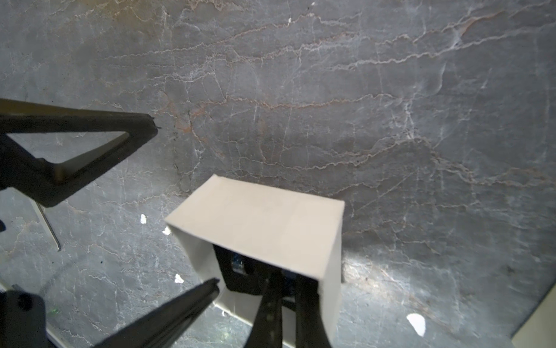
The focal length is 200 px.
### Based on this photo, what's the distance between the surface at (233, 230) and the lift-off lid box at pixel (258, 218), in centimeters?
Somewhere around 1.0 cm.

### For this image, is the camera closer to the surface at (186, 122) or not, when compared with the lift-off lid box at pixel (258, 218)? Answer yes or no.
No

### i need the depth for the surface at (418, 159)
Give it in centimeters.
The surface at (418, 159) sits about 10.5 cm away.

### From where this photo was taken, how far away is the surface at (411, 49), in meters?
Around 0.100 m.

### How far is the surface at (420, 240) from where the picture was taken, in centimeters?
About 10.9 cm from the camera.

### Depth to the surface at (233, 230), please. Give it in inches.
Estimated at 3.1 in.

